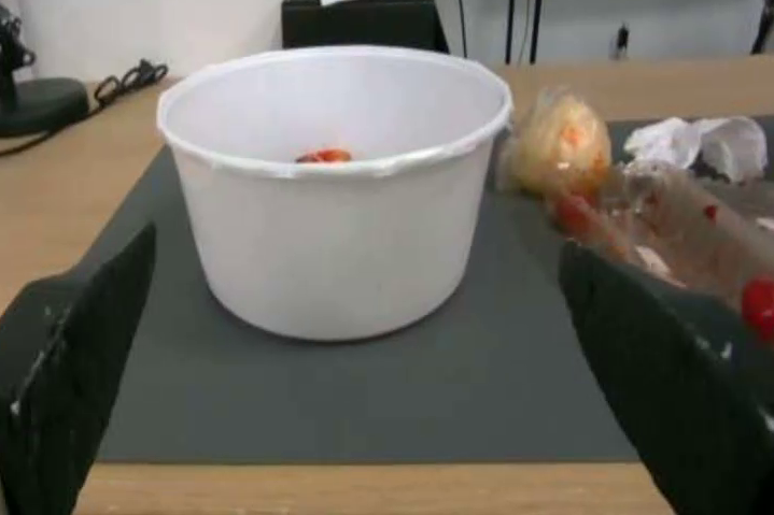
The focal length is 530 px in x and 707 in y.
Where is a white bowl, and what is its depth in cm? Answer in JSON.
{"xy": [317, 251], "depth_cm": 27.0}
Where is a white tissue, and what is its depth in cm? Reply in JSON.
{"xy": [730, 145], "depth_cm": 43.2}
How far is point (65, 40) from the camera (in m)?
0.83
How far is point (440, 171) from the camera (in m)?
0.26
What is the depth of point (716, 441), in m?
0.08
